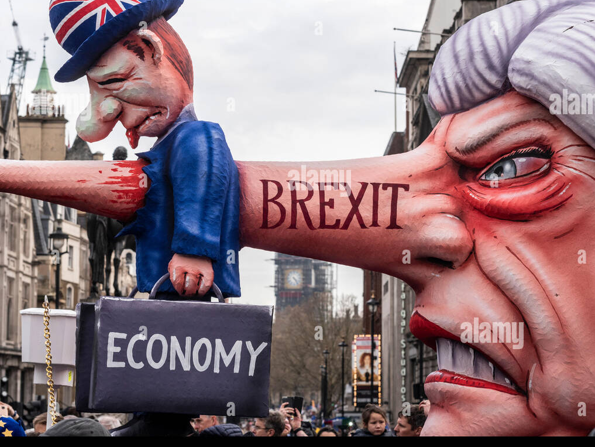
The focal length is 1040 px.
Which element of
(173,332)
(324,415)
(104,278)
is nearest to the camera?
(173,332)

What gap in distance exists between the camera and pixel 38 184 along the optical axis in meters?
5.42

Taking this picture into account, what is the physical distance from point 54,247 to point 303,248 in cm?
1584

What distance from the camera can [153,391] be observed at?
5063 millimetres

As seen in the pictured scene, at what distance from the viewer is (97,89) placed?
5.79m

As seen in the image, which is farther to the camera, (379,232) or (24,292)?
(24,292)

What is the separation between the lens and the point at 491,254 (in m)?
5.59

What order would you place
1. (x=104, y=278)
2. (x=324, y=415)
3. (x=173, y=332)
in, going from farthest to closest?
(x=324, y=415) → (x=104, y=278) → (x=173, y=332)

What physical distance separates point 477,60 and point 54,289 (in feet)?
170

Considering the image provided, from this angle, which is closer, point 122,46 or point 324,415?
point 122,46

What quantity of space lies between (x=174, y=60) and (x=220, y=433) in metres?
2.07

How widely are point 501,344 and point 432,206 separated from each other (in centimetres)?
83

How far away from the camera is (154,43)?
18.5ft

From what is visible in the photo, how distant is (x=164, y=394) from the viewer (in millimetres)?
5066

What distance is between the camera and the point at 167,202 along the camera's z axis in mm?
5495

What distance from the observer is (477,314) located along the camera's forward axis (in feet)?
18.3

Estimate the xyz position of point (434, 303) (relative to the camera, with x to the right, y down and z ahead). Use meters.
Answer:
(0.75, 0.44, 5.73)

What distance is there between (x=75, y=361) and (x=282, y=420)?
2.16 meters

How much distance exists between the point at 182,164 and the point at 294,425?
4.32 meters

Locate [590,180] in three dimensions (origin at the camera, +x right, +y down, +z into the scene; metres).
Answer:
(1.55, -0.23, 5.47)

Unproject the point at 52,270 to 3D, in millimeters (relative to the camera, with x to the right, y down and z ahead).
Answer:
(-12931, 2467, 55264)

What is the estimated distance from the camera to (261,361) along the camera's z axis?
5168mm
